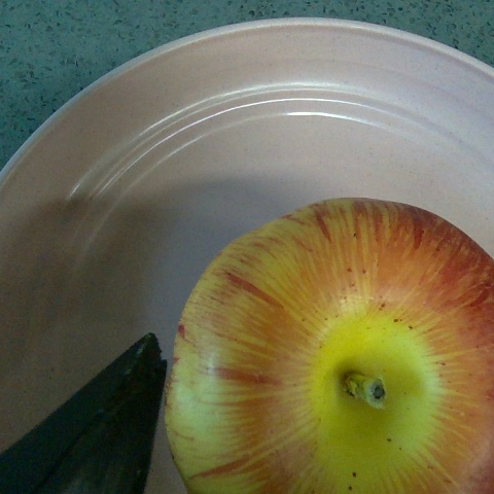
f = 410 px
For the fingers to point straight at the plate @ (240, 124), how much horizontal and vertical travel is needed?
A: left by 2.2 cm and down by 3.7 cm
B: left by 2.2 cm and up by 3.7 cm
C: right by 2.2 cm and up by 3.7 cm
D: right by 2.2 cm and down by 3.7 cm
B: left by 2.2 cm and up by 3.7 cm

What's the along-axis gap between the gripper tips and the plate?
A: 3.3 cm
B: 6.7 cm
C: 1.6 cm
B: 6.7 cm

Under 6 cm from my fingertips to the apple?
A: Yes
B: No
A: Yes

